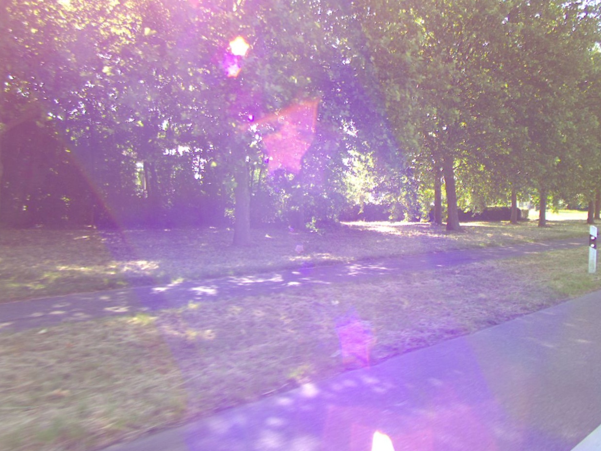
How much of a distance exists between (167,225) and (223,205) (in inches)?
175

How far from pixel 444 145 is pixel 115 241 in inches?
612

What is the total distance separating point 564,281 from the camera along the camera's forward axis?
929 cm

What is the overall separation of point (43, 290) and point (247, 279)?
12.5 ft

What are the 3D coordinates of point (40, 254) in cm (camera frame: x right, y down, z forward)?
(-780, 85, 1435)

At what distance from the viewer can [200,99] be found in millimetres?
12927

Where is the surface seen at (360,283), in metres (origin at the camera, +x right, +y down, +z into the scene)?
(1.13, 1.05, 9.31)

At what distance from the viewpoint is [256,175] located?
35.7m

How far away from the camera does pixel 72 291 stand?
861cm

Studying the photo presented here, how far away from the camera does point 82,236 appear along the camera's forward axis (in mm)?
20075

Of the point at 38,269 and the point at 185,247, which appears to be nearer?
the point at 38,269

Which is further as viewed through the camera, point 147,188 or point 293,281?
point 147,188

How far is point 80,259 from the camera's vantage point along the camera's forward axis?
1349 centimetres

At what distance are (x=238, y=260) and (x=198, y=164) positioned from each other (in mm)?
15962

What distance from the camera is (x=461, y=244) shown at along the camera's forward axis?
17915mm

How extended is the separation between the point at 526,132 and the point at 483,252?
33.1ft

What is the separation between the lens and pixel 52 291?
8.39 meters

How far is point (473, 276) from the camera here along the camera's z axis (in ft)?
33.2

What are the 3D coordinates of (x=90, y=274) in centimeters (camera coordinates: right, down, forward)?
(-454, 103, 1041)

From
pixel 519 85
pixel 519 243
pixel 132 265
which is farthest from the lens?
pixel 519 85

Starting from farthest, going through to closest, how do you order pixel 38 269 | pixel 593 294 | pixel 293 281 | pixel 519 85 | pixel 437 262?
pixel 519 85
pixel 437 262
pixel 38 269
pixel 293 281
pixel 593 294

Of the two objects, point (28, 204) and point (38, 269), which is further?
point (28, 204)

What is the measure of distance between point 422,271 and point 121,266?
23.3ft
